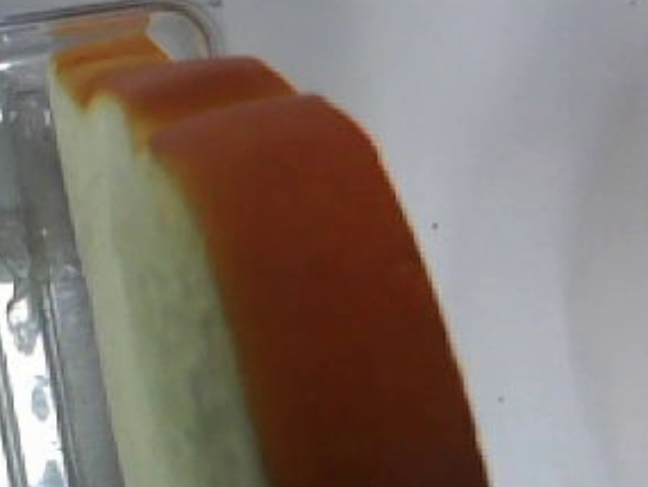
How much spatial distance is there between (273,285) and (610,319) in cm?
16.2

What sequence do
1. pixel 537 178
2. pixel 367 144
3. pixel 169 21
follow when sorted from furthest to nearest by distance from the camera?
pixel 537 178
pixel 169 21
pixel 367 144

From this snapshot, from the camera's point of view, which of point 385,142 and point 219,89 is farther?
point 385,142

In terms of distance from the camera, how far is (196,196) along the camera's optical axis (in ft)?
0.340

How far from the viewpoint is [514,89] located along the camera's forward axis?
233 millimetres

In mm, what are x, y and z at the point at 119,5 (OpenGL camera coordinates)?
(-40, 46, -216)

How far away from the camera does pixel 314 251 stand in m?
0.100

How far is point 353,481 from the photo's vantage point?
0.095m

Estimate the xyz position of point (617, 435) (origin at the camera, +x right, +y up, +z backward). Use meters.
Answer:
(0.063, -0.041, -0.252)

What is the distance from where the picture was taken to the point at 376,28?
8.90 inches

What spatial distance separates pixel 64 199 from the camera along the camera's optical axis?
0.221 metres

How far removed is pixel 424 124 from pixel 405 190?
1.4 cm

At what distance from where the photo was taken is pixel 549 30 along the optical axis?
232 millimetres

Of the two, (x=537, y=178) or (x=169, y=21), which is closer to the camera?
(x=169, y=21)

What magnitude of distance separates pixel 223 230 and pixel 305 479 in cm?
2.2

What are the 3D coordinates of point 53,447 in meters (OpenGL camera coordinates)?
(-0.054, -0.040, -0.230)

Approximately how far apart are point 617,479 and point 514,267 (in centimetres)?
5.2

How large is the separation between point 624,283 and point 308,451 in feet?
0.539

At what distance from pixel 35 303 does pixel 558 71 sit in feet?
0.384

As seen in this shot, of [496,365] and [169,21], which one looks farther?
[496,365]

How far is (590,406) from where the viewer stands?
9.81 inches

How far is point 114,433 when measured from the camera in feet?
0.751

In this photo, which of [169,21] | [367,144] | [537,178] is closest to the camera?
[367,144]
